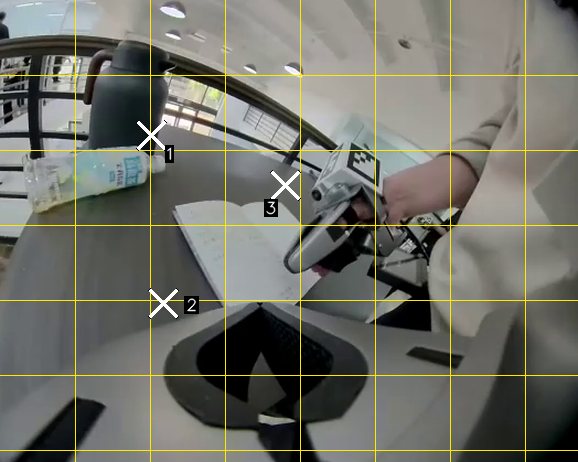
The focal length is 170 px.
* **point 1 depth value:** 20.0 centimeters
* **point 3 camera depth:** 60.5 centimeters
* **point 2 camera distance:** 13.4 centimeters
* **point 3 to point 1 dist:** 46.1 centimeters
